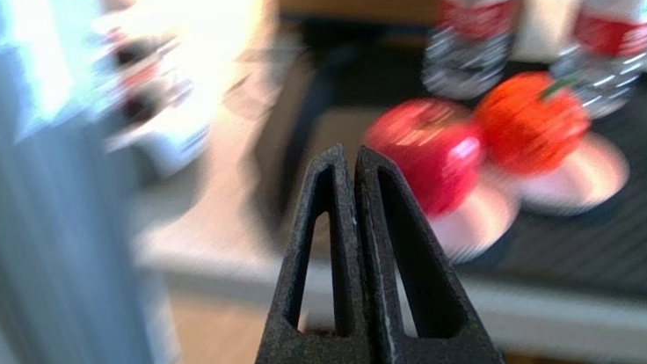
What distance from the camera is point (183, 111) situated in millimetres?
430

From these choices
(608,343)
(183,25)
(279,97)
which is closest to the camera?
(608,343)

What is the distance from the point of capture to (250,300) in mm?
395

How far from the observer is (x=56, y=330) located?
254mm

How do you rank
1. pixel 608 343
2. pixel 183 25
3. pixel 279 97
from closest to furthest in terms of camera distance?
pixel 608 343 < pixel 279 97 < pixel 183 25

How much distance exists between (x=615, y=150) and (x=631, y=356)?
18.8 centimetres

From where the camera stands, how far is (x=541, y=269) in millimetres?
382

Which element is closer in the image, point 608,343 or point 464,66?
point 608,343

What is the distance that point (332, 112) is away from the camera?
525mm

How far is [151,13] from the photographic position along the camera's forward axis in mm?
700

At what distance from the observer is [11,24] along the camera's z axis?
18.4cm

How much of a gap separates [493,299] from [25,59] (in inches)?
11.57

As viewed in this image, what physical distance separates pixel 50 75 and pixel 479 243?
0.944 ft

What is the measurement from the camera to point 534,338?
36.9 cm

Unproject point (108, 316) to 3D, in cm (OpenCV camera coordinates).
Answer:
(-11.1, 6.9, 28.7)

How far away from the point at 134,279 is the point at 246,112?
0.854 ft

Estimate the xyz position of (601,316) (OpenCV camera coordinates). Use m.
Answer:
(0.172, 0.083, 0.359)

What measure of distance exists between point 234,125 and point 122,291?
249 mm

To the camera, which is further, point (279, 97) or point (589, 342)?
point (279, 97)

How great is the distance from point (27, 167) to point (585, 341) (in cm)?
33.7

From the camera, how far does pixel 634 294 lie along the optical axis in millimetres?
366

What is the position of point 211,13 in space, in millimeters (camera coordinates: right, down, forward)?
(-141, -210, 705)

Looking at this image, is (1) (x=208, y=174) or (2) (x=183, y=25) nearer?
(1) (x=208, y=174)
